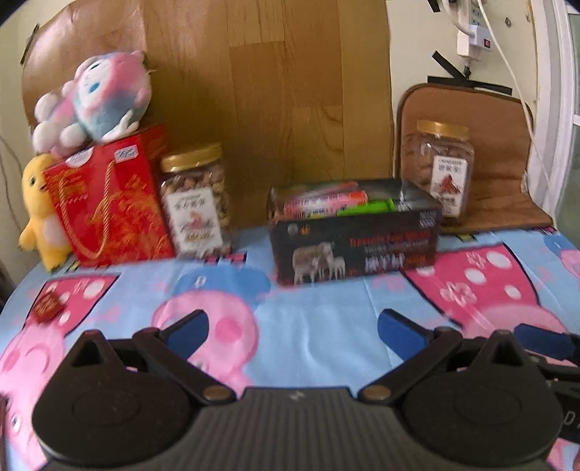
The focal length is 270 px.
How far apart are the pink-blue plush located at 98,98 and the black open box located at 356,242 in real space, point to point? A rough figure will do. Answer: around 15 inches
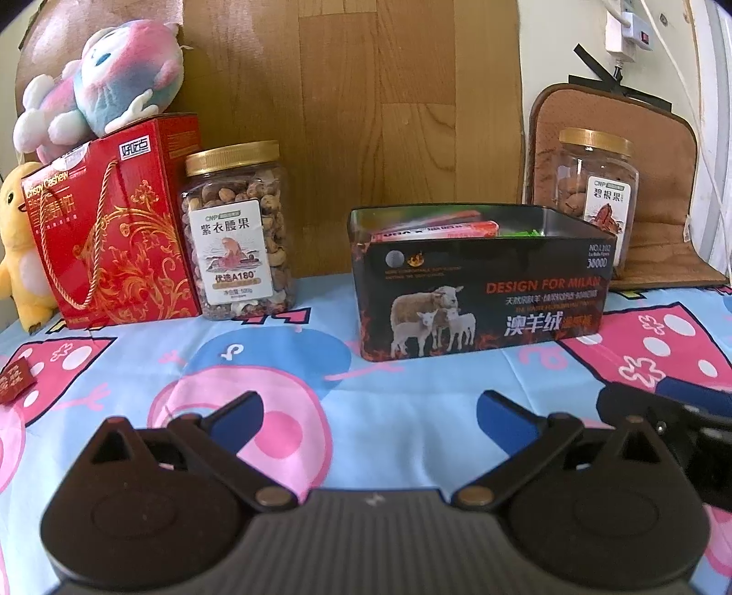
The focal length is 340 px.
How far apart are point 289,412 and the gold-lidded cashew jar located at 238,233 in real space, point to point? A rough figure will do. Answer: around 6 inches
